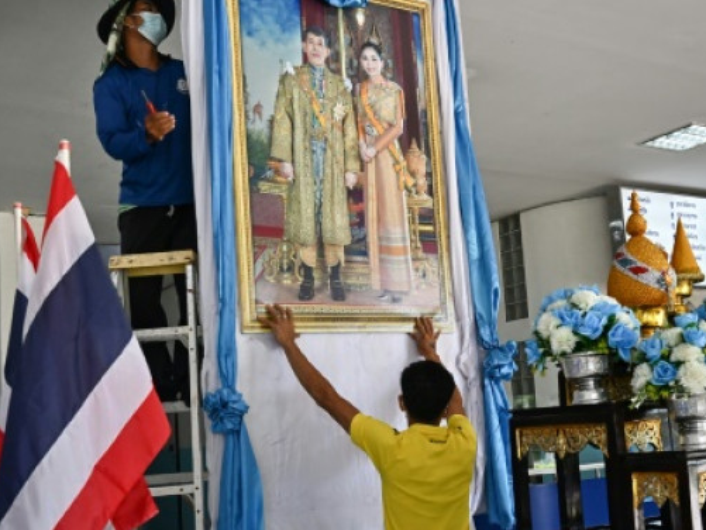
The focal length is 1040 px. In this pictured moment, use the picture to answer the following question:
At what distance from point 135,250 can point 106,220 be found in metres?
6.50

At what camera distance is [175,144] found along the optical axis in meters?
3.97

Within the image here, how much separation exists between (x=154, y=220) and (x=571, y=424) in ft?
5.68

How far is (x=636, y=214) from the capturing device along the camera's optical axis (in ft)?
13.1

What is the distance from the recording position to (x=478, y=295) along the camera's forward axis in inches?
161

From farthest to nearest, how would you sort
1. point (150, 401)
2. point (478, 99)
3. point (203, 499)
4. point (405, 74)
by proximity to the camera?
point (478, 99)
point (405, 74)
point (203, 499)
point (150, 401)

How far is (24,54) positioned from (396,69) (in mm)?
2776

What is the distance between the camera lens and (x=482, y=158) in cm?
894

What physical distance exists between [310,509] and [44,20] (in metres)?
3.24

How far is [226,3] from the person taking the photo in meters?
3.76

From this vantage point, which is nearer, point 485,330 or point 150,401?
point 150,401

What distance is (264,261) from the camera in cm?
367

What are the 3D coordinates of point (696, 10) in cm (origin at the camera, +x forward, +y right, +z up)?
(588, 198, 147)

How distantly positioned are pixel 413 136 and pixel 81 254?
1.59 meters

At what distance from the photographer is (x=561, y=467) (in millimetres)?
3648

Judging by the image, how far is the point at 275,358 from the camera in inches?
143

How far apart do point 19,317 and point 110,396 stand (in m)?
0.79

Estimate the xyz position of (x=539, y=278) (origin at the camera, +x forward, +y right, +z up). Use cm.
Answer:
(1091, 197, -14)

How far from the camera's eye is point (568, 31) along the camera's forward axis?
6.11 m

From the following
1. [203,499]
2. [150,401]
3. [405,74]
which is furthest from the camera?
[405,74]

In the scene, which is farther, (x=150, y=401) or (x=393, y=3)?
(x=393, y=3)

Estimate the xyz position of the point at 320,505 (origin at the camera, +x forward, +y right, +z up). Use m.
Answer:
(3.64, -0.11, -0.84)

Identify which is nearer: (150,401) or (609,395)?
(150,401)
